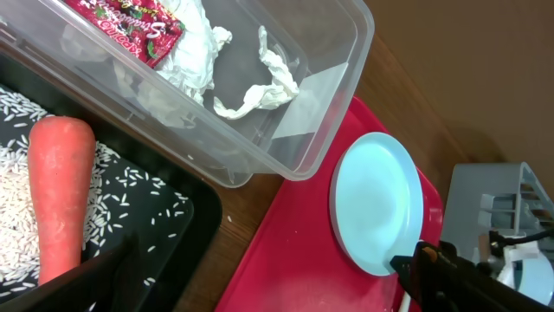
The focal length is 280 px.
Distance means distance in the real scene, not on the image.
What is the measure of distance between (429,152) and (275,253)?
35.3 centimetres

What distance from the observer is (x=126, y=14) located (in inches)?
8.57

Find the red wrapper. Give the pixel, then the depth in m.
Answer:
[131,22], 0.219 m

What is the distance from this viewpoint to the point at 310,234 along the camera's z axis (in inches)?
12.64

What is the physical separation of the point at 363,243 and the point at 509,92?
0.332 metres

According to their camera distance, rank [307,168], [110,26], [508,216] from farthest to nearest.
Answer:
1. [508,216]
2. [110,26]
3. [307,168]

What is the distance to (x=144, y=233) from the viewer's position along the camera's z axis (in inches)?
8.88

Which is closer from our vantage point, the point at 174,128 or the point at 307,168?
the point at 307,168

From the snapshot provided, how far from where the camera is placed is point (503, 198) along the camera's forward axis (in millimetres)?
444

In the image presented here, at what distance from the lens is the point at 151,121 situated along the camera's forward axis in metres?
0.232

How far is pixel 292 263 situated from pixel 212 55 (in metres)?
0.224

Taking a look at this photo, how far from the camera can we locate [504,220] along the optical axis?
0.427 m

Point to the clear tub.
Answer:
(346,79)

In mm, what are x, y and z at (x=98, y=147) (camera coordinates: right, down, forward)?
(-138, -7, 214)

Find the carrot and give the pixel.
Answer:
(56, 199)

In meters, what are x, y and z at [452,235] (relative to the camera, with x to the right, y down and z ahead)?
(0.291, 0.130, 0.464)

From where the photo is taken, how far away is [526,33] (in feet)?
1.175

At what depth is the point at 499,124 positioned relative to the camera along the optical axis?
485mm

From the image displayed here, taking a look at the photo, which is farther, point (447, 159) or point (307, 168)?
point (447, 159)

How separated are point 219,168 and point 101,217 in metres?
0.101
